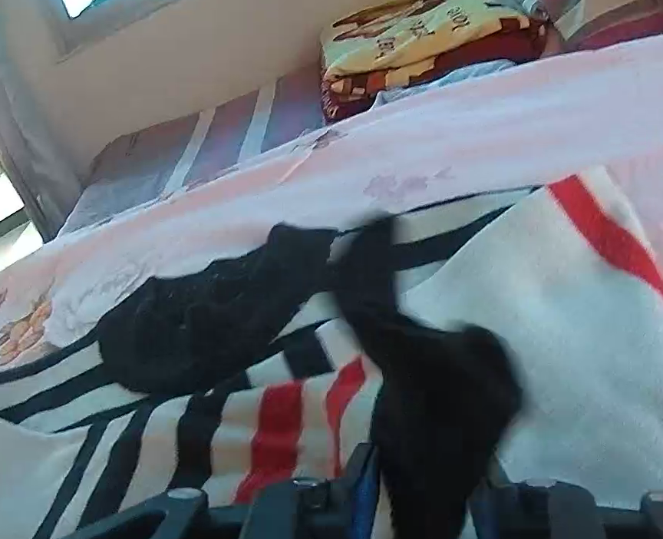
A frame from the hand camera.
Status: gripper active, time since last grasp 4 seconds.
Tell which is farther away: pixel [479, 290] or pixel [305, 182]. Pixel [305, 182] is the more distant one.
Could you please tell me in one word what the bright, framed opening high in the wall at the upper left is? Window
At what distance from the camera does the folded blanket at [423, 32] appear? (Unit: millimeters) The depth is 1188 mm.
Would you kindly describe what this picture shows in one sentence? A dark gripper holds a piece of black fabric over a white cloth with black and red stripes on a pink bed, with another black item nearby and folded bedding in the background.
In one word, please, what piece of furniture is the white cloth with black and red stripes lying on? Bed
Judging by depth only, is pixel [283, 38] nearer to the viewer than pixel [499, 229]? No
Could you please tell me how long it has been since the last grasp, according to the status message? 4 seconds
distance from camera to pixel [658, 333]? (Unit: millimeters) Depth: 173 mm.
